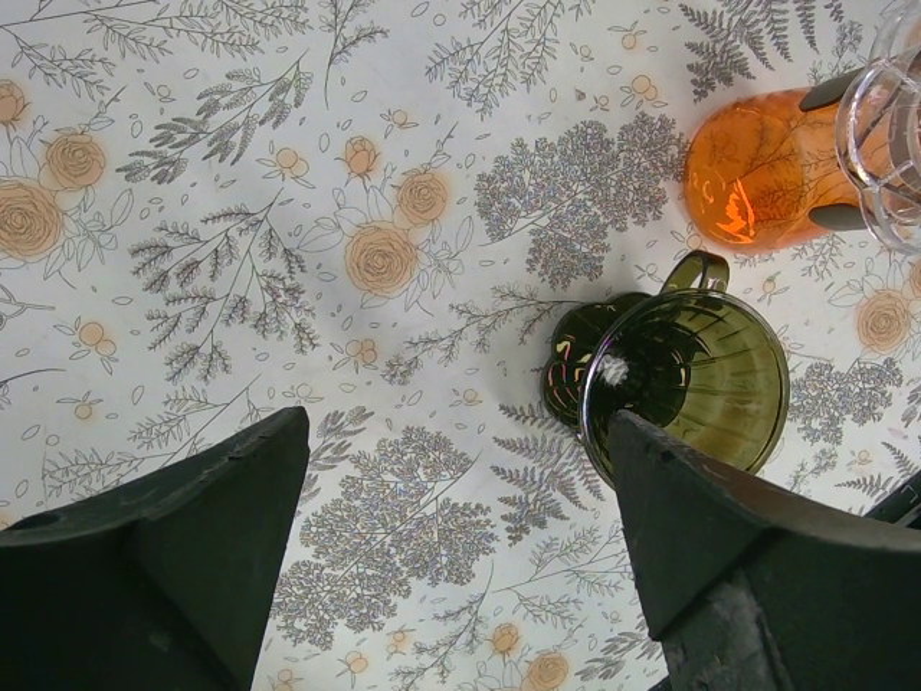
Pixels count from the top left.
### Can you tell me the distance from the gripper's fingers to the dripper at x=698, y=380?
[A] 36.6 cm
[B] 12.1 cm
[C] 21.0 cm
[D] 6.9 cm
C

